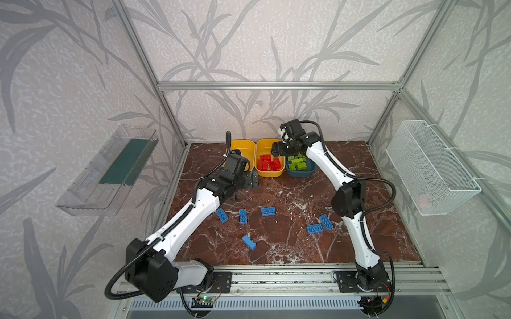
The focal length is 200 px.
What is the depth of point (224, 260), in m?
0.804
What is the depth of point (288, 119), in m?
1.148
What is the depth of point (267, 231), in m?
0.878
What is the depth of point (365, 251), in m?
0.640
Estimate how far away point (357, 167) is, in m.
1.112
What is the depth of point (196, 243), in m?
0.851
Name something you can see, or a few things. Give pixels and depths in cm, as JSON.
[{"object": "teal bin", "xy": [306, 173], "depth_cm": 107.7}]
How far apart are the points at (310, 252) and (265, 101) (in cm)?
76.5
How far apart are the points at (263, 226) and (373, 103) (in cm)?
86.9
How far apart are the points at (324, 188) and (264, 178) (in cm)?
32.0
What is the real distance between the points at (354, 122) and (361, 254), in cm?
78.1
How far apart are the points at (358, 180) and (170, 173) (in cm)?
99.8
